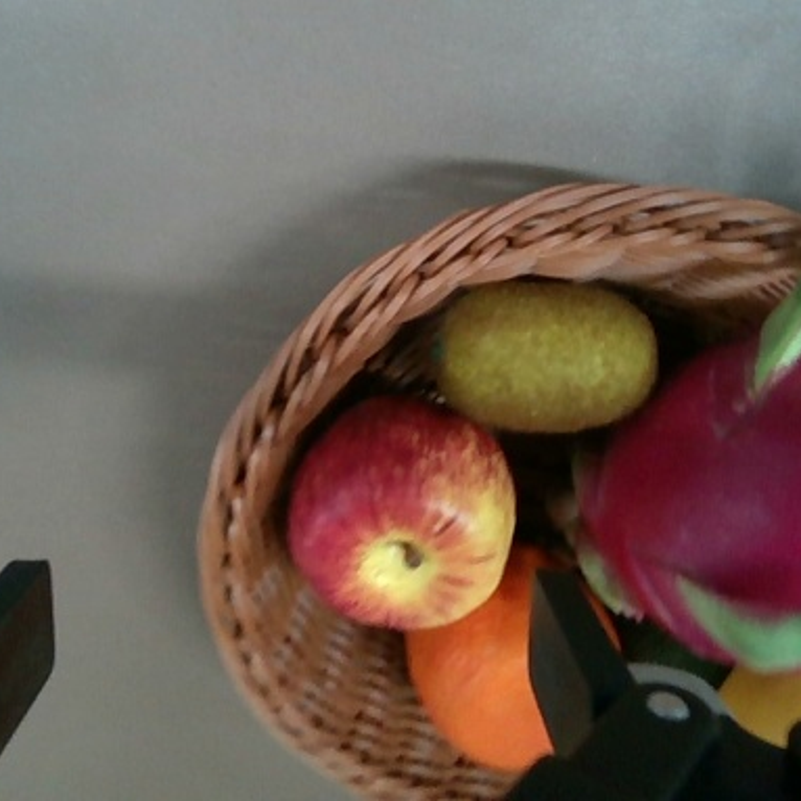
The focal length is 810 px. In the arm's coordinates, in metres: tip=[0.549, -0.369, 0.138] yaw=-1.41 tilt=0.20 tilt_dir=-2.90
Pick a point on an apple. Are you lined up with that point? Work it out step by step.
Apple: pixel (400, 509)
Where the gripper would land: (305, 426)
Gap right in the image ≈ 0.027 m
Gap up in the image ≈ -0.015 m
Image right, in the arm's axes = (cos(yaw), sin(yaw)) = (cos(-1.41), sin(-1.41)) = (0.160, -0.987)
Image up, in the arm's axes = (-sin(yaw), cos(yaw)) = (0.987, 0.160)
Move = gap right × image right + gap up × image up = 0.027 × (0.160, -0.987) + (-0.015) × (0.987, 0.160) = (-0.010, -0.029) m
New position = tip + move = (0.549, -0.369) + (-0.010, -0.029) = (0.539, -0.398) m
Length of the move = √((-0.010)² + (-0.029)²) = 0.031 m
Lined up (within 0.02 m)? 0.031 ≥ 0.02, so no
